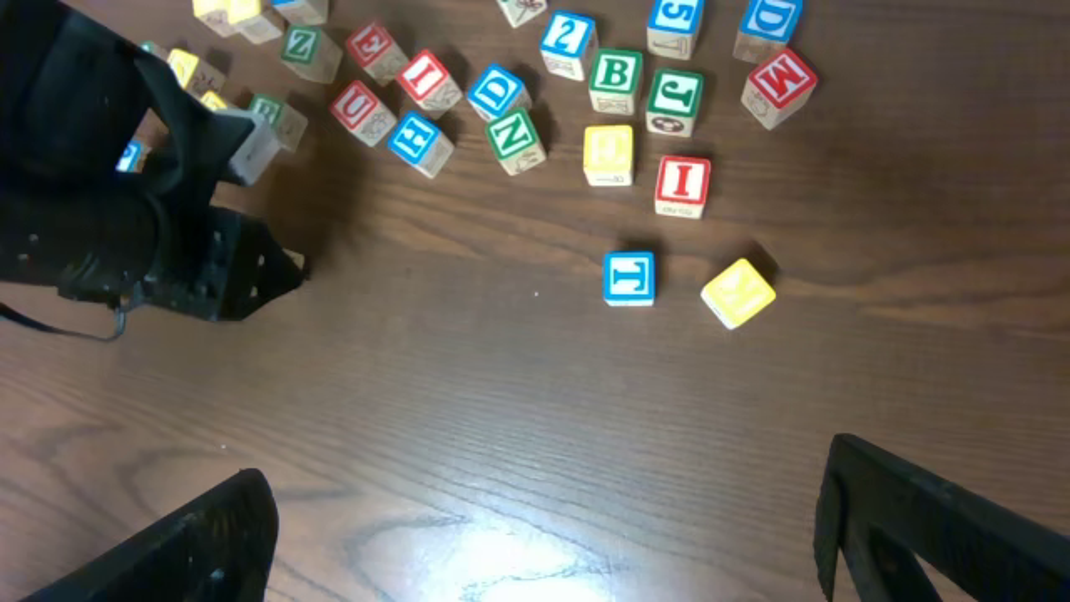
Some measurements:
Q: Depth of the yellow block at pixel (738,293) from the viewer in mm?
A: 318 mm
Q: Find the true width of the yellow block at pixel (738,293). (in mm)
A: 34 mm
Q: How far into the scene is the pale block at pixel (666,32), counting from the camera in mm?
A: 346 mm
